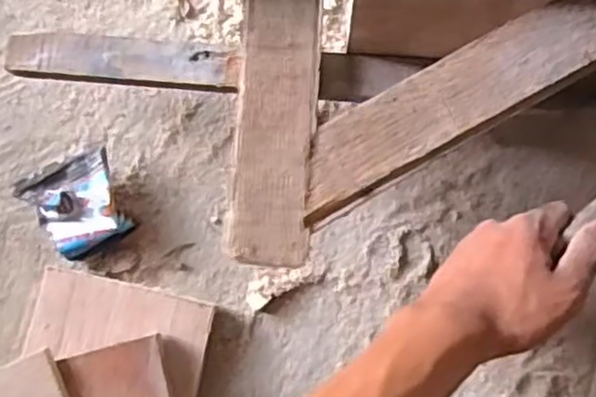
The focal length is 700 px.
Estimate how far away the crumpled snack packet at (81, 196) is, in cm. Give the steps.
Edges: (14, 196), (106, 150)
Real span ≈ 7.7 cm
Span in pixels = √((106 - 14)² + (196 - 150)²) = 103 px
Distance from the camera = focal length × real span / span in pixels = 700 × 7.7 / 103 = 52.3 cm
